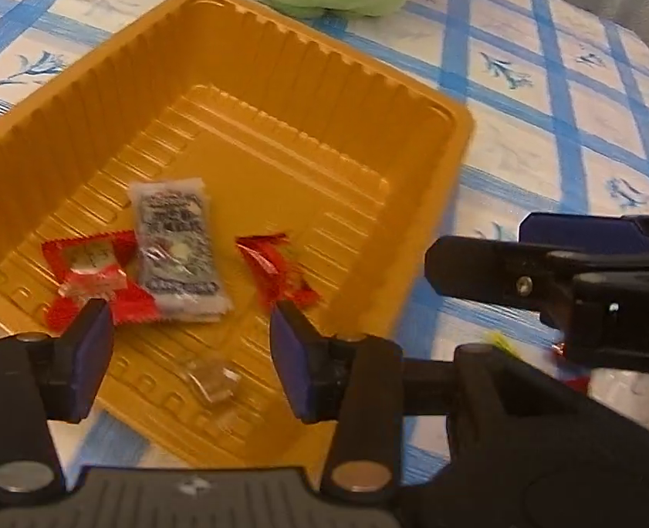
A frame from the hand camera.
> Depth reading at the spot at x=376, y=425?
A: 750 mm B: 79 mm C: 167 mm D: 354 mm
B: 79 mm
> So how far away from us is the spot at x=316, y=265 in this picture?
A: 163 mm B: 331 mm
B: 331 mm
> Looking at this photo, would you say the spot at x=265, y=89 is nearer to the camera than the spot at x=245, y=255?
A: No B: Yes
A: No
> Is it the case that the spot at x=458, y=140 lies farther from the camera than the spot at x=177, y=346?
A: Yes B: No
A: Yes
> Guess how far the spot at x=410, y=284 is from the lens.
A: 711 mm B: 1174 mm C: 261 mm D: 431 mm
C: 261 mm
> Straight-line distance, the spot at x=316, y=265 to the spot at x=458, y=140?
A: 60 mm B: 32 mm C: 17 mm D: 111 mm
D: 111 mm
